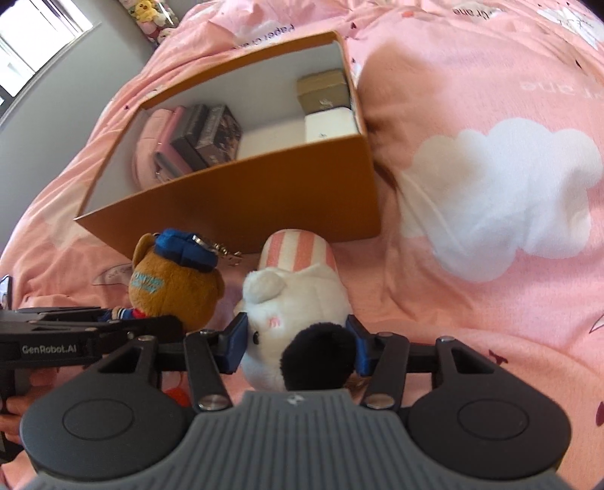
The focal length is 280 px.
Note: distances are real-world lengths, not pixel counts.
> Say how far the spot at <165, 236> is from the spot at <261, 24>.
61.7 cm
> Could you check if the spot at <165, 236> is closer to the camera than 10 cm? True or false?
false
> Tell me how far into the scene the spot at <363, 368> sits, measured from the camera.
9.2 cm
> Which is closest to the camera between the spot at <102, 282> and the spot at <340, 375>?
the spot at <340, 375>
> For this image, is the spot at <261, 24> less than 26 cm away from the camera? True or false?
false
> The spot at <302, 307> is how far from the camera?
13.1 cm
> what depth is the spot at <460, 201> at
16.1 cm
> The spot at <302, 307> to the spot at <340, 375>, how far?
3.7 cm
